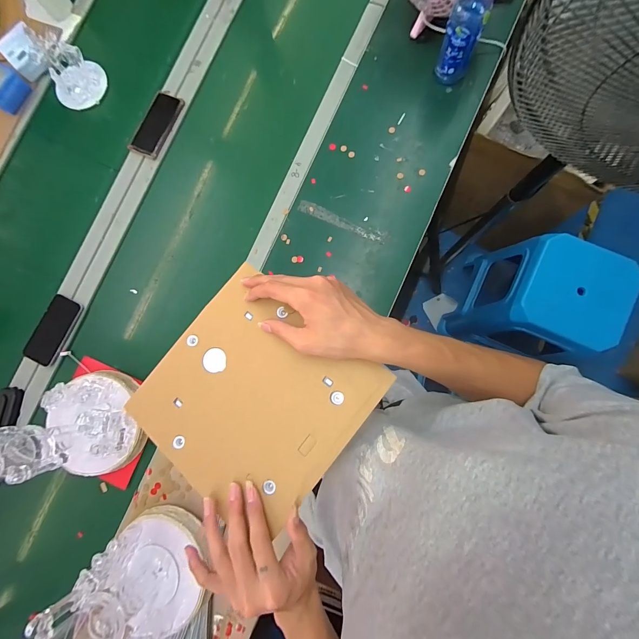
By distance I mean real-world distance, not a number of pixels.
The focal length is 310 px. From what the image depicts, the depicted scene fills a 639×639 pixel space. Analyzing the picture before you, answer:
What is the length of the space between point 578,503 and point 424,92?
0.840 metres

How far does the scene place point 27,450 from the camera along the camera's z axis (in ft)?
1.609

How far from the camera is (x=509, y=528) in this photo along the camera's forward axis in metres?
0.174

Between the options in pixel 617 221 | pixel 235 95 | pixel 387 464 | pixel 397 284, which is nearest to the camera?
pixel 387 464

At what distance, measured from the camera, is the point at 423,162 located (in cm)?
69.8

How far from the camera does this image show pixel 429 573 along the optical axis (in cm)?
19.2

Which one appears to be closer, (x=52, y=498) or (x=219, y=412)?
(x=219, y=412)

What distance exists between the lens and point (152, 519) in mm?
618

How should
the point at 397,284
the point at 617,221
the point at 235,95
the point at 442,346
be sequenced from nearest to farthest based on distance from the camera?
the point at 442,346
the point at 397,284
the point at 235,95
the point at 617,221

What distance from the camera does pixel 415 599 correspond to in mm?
189

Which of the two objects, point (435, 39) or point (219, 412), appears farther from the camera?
point (435, 39)

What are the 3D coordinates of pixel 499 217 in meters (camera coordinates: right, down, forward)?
(0.501, -0.284, 0.868)

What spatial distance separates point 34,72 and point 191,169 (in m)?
0.463

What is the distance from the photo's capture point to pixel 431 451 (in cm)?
24.1

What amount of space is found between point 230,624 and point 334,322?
694 mm

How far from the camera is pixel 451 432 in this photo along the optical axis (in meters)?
0.319

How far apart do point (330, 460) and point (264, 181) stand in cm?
70.6

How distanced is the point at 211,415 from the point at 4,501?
30.58 inches

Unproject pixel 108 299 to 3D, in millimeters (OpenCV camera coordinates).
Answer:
(-493, -46, 727)

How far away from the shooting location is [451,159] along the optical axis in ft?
2.278

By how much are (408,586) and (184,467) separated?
0.236 m

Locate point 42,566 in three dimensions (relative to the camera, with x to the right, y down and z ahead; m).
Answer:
(-0.708, 0.632, 0.798)

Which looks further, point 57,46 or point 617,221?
point 617,221
